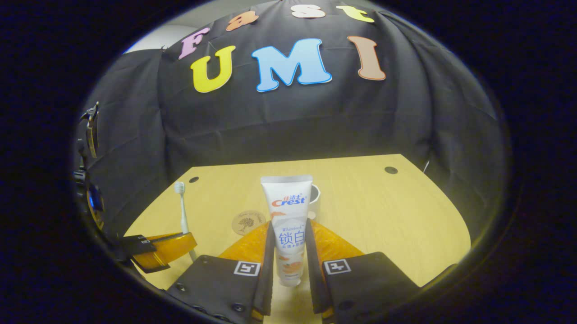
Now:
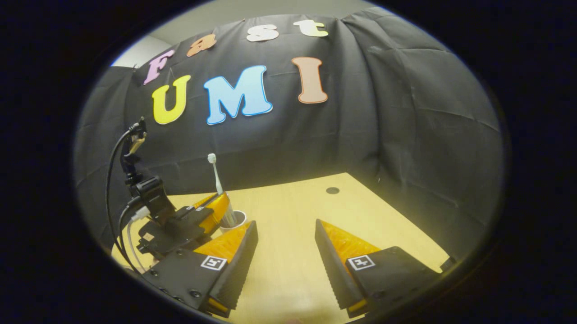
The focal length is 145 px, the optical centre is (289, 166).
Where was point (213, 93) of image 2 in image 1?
[263, 61]
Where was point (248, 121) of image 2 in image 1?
[304, 89]
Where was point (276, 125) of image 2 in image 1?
[334, 96]
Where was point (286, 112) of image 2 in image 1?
[344, 84]
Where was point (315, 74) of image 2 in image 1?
[372, 53]
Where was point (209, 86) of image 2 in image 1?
[258, 54]
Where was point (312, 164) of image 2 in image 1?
[367, 142]
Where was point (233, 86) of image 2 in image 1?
[287, 55]
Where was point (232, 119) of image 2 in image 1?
[287, 87]
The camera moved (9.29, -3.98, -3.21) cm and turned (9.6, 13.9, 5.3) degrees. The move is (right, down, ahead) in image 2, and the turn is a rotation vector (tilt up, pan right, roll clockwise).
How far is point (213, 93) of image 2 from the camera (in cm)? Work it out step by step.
Same point in image 1: (263, 61)
Lens distortion: too large to triangulate
Depth ~ 59.3 cm
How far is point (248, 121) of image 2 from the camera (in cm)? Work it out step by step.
Same point in image 1: (304, 89)
Lens distortion: too large to triangulate
Depth ~ 65.3 cm
